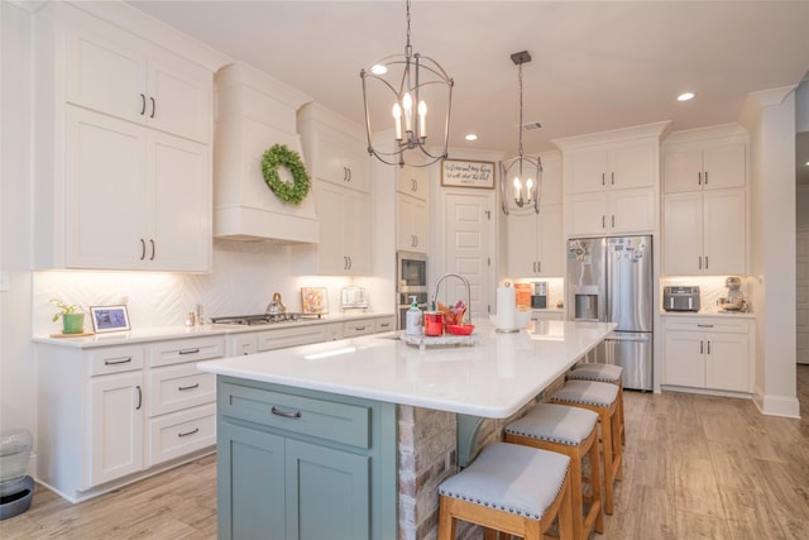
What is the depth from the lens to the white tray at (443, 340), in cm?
217.2
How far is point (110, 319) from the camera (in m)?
3.021
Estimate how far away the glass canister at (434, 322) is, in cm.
226.2
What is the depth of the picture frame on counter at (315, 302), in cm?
466.0
